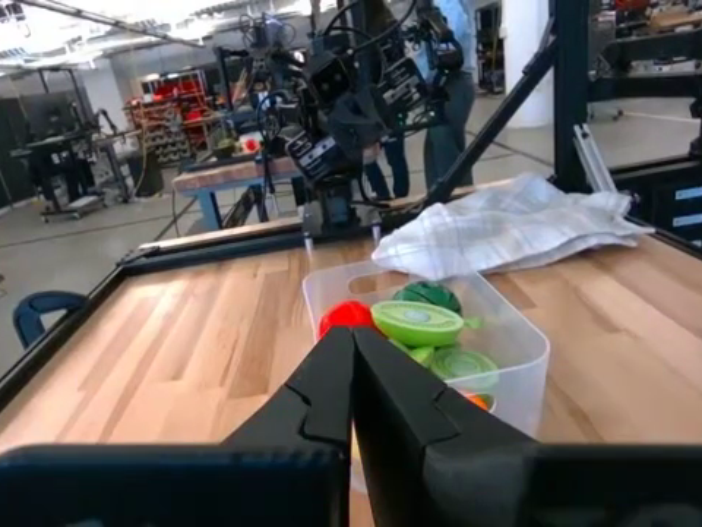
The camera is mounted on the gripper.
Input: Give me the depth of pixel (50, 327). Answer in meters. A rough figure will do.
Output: 0.58
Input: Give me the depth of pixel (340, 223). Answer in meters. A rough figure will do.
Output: 0.76
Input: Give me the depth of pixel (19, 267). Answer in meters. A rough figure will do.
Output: 4.16
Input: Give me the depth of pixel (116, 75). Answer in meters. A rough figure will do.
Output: 4.75
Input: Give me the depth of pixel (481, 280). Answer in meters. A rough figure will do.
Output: 0.41
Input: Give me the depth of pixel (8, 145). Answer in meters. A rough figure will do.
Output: 4.76
